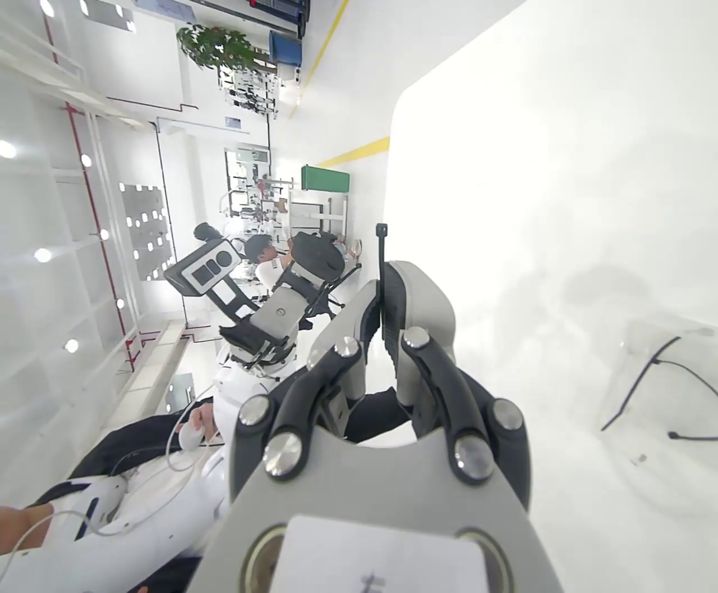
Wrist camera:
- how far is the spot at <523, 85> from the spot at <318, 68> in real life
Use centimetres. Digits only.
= 429.3
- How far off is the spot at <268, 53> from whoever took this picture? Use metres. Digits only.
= 4.305
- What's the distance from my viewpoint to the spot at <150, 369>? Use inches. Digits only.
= 199.7
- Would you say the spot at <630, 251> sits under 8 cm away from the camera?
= No.
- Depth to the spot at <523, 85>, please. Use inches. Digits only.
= 10.3
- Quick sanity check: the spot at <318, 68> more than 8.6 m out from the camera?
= No.
